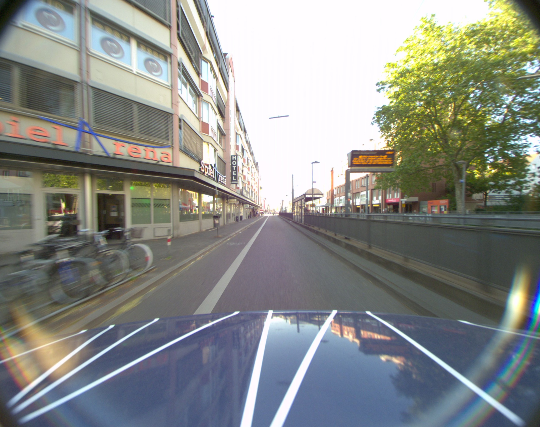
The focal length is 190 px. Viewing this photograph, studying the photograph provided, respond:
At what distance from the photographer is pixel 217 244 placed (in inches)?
366

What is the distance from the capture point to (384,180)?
2554 cm

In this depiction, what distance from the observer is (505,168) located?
18.0m

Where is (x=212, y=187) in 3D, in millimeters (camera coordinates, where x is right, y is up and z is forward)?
(-3948, 1931, 12846)

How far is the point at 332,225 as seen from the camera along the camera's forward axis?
27.7 ft

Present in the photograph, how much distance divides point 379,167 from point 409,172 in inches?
915

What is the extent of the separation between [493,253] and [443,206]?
3551 centimetres

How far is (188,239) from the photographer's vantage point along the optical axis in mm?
10413

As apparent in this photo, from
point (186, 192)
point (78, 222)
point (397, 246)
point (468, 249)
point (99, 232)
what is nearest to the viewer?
point (468, 249)

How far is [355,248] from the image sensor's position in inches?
245

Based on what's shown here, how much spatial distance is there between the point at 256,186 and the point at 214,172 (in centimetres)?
4806

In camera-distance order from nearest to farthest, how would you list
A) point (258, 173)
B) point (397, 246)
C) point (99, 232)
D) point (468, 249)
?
point (468, 249) → point (397, 246) → point (99, 232) → point (258, 173)

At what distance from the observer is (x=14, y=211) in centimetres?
643

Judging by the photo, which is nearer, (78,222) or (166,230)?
(78,222)

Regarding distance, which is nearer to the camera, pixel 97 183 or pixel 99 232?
pixel 97 183

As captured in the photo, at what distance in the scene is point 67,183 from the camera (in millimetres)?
8630

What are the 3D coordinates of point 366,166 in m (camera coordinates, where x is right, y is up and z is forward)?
(3.47, 1.78, 6.92)

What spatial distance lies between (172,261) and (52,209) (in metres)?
5.30

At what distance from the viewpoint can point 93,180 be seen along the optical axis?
781 cm

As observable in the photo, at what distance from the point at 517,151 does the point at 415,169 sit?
757cm

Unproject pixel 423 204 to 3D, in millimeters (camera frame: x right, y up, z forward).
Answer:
(26096, 1865, 32446)

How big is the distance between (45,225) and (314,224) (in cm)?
1213

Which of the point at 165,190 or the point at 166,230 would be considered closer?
the point at 166,230
